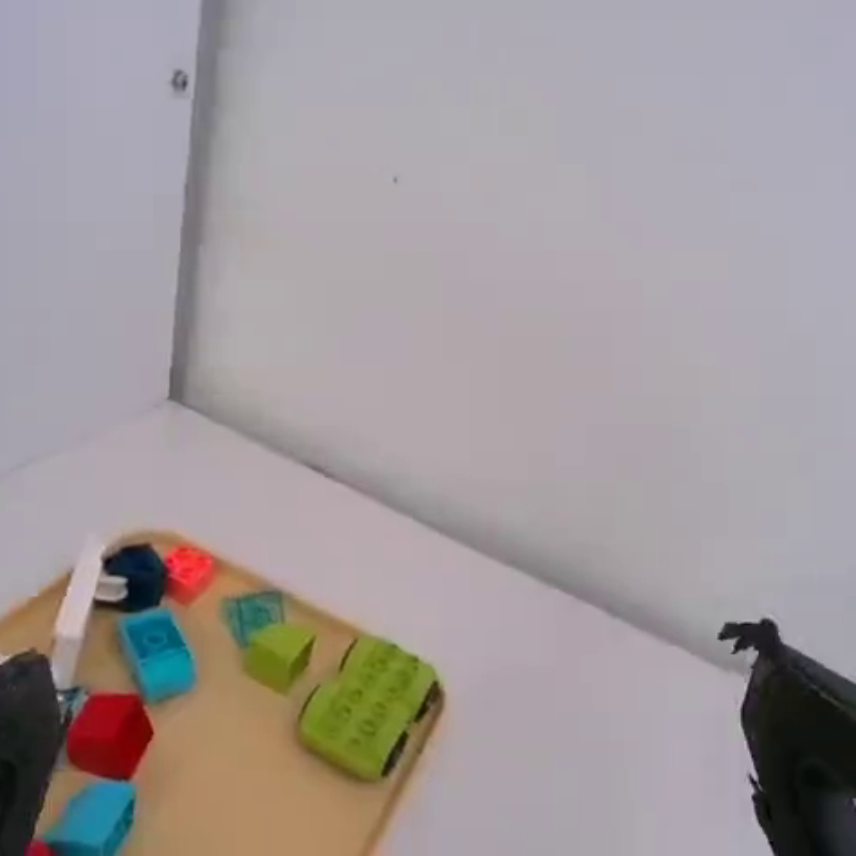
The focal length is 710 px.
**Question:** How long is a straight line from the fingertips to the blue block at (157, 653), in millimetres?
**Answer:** Roughly 380 mm

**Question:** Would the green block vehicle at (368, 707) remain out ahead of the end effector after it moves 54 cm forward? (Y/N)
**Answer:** N

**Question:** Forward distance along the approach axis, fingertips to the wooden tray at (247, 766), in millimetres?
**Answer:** Roughly 204 mm

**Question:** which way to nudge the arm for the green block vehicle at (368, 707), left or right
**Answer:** Left

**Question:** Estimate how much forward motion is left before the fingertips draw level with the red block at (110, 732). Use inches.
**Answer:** Roughly 7.4 in

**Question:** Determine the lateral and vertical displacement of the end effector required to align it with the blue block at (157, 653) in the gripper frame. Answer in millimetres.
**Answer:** Left: 149 mm / down: 239 mm

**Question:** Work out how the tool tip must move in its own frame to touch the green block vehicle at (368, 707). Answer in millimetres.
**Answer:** Left: 19 mm / down: 265 mm / forward: 238 mm

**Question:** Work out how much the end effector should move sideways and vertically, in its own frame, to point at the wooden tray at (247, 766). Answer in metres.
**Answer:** Left: 0.087 m / down: 0.276 m

